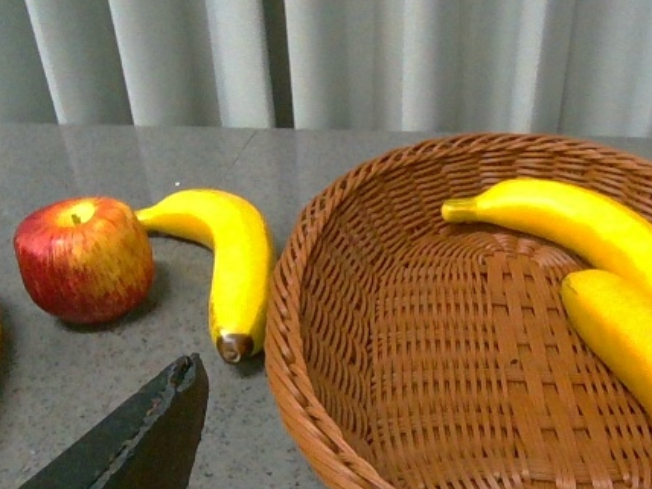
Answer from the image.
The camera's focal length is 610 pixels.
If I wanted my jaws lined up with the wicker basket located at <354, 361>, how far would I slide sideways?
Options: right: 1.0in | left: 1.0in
left: 1.0in
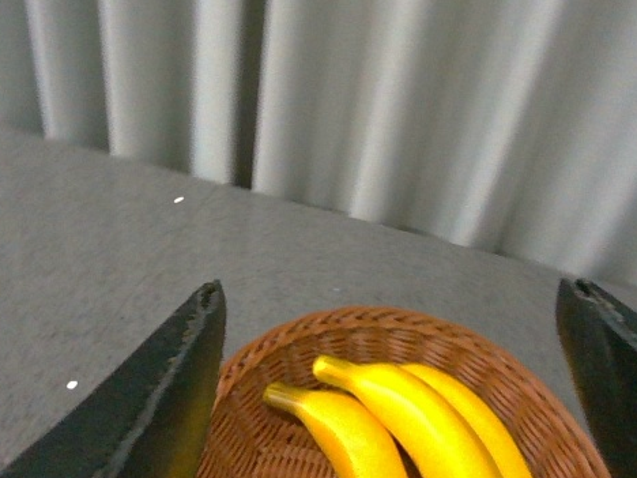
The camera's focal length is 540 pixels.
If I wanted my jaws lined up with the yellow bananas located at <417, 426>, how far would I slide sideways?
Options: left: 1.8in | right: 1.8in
right: 1.8in
